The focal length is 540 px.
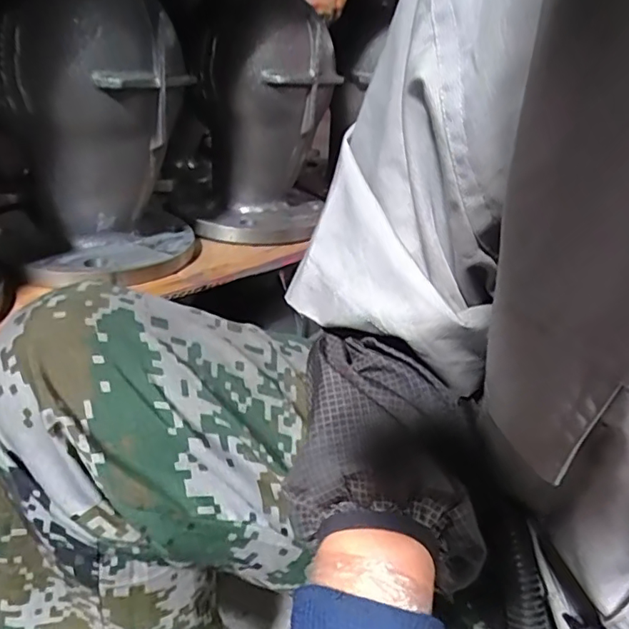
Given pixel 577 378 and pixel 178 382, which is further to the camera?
pixel 178 382

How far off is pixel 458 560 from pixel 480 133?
0.190 meters

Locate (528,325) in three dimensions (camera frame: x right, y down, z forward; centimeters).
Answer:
(7.4, 0.4, 19.0)

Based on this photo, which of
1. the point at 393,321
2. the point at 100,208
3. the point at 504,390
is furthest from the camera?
the point at 100,208

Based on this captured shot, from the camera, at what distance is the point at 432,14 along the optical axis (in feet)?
0.661

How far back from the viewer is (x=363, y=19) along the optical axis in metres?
0.577

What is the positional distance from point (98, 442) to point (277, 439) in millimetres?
97

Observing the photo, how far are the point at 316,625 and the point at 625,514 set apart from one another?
0.407 ft

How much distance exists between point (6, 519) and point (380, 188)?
1.028 ft

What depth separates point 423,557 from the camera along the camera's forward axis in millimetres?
237

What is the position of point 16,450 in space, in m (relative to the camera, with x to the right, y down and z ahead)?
(-0.152, 0.070, 0.272)

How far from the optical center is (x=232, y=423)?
29.0cm

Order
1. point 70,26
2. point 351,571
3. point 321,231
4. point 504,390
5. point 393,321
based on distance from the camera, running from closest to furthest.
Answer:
point 504,390
point 351,571
point 393,321
point 321,231
point 70,26

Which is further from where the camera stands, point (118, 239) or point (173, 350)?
point (118, 239)

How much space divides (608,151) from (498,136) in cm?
3.8

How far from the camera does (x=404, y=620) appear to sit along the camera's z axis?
216 millimetres

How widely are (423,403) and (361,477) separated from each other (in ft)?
0.179

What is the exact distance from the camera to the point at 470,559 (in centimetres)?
25.3

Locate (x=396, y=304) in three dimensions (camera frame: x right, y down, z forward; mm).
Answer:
(38, -5, 255)

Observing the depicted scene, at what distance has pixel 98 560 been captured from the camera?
304 millimetres

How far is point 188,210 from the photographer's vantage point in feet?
1.779

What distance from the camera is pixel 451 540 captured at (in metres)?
0.249
